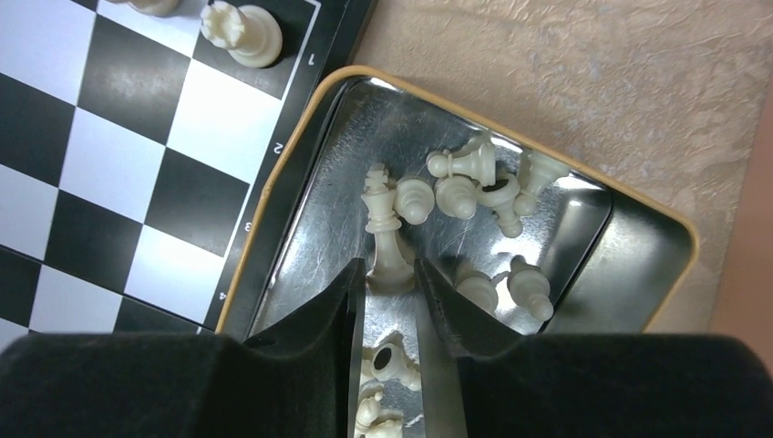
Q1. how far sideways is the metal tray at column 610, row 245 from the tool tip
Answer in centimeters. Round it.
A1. 9 centimeters to the right

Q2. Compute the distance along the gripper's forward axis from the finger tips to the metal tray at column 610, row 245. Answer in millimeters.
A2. About 7 millimeters

